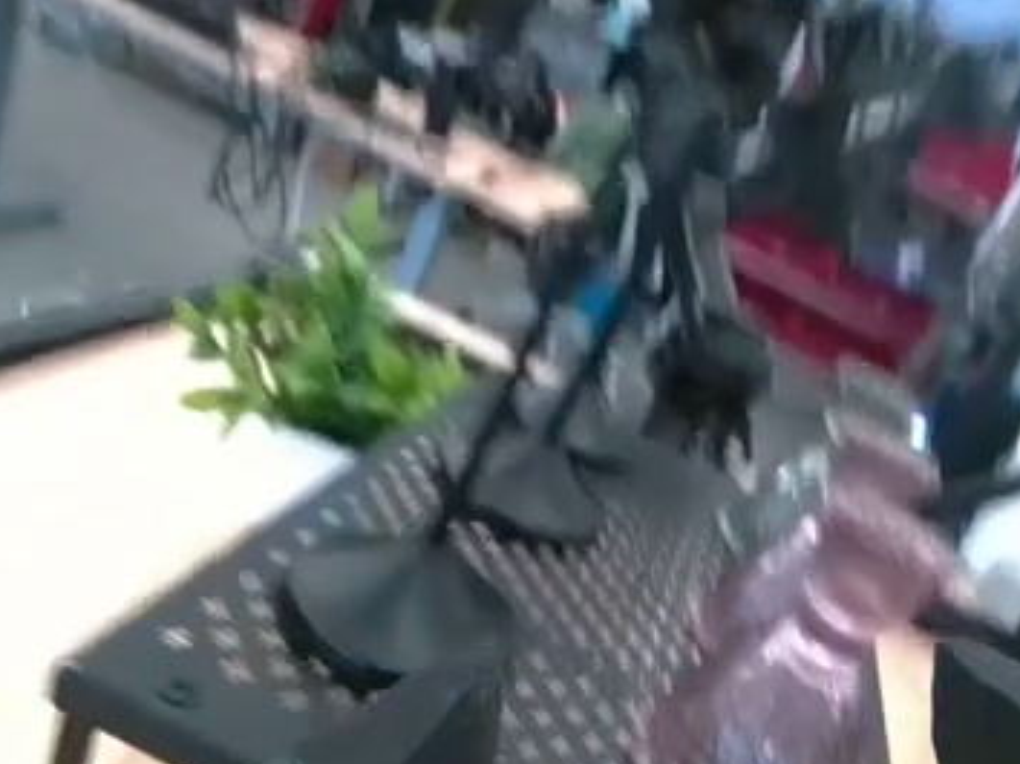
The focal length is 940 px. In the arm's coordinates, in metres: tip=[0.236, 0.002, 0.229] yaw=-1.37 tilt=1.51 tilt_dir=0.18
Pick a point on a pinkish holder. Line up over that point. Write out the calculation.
Pinkish holder: pixel (776, 690)
Spot straight below the gripper: below the picture
Gap right in the picture ≈ 0.060 m
Gap up in the picture ≈ 0.125 m
Picture right, in the arm's axes = (cos(yaw), sin(yaw)) = (cos(-1.37), sin(-1.37)) = (0.199, -0.980)
Picture up, in the arm's axes = (-sin(yaw), cos(yaw)) = (0.980, 0.199)
Move = gap right × picture right + gap up × picture up = 0.060 × (0.199, -0.980) + 0.125 × (0.980, 0.199) = (0.134, -0.034) m
Goal = tip + move = (0.236, 0.002) + (0.134, -0.034) = (0.370, -0.032) m
Distance to move = √(0.134² + (-0.034)²) = 0.138 m
Lined up before moving (within 0.02 m)? 0.138 ≥ 0.02, so no
